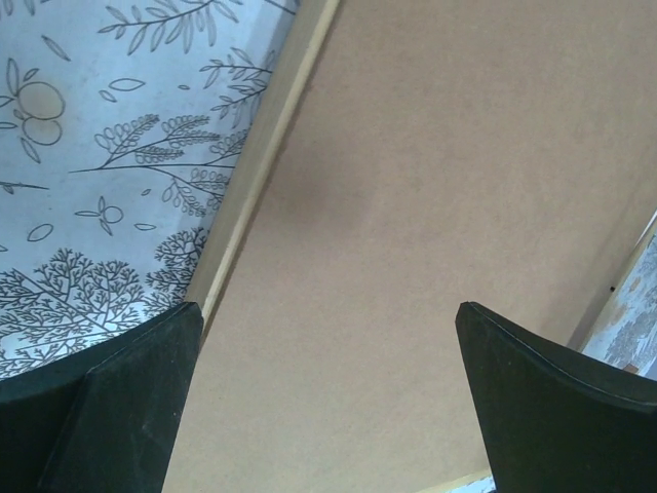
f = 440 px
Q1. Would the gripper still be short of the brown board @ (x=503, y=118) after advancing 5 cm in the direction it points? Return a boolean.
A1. True

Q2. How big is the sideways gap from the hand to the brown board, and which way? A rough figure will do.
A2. Right: 8 cm.

